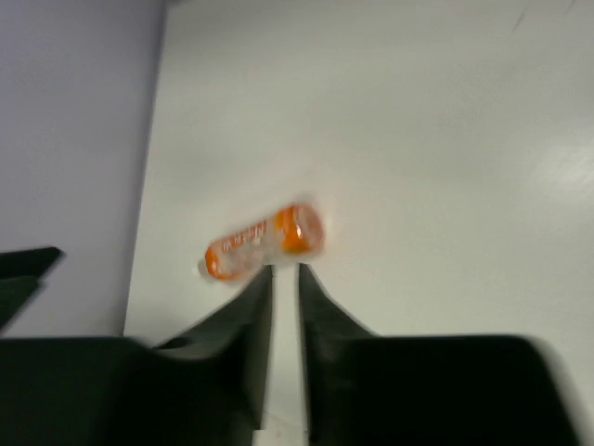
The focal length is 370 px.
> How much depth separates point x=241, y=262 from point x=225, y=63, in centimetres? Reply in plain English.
Point x=225, y=63 sits deeper in the scene than point x=241, y=262, by 12.5 cm.
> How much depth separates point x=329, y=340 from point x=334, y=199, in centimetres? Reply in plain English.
Point x=334, y=199 sits deeper in the scene than point x=329, y=340, by 41.7 cm.
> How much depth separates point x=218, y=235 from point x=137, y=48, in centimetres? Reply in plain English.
Point x=137, y=48 sits deeper in the scene than point x=218, y=235, by 12.2 cm.
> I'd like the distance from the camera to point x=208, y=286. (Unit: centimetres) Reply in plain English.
From the look of it, point x=208, y=286 is 61.1 cm from the camera.
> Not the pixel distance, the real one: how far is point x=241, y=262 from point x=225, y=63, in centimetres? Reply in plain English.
In the real scene, point x=241, y=262 and point x=225, y=63 are separated by 36.7 cm, point to point.
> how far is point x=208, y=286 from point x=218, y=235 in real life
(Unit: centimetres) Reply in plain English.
distance from point x=218, y=235 to point x=208, y=286 is roughly 8.7 cm
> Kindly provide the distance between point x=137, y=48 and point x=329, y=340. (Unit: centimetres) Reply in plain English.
Between point x=137, y=48 and point x=329, y=340, the distance is 82.9 cm.
